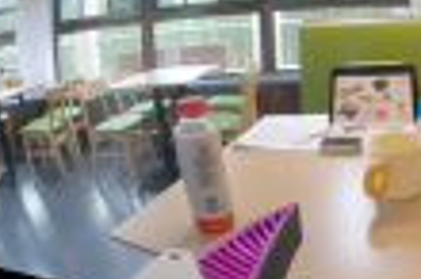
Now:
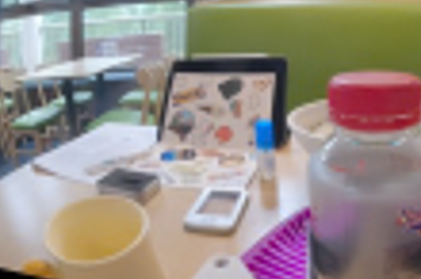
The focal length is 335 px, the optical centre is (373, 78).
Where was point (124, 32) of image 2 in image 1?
[184, 43]
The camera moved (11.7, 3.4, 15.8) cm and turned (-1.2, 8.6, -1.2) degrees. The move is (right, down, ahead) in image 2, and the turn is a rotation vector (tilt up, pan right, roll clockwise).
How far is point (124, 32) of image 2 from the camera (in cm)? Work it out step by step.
Same point in image 1: (184, 43)
Lens distortion: too large to triangulate
Estimated depth ≈ 253.7 cm
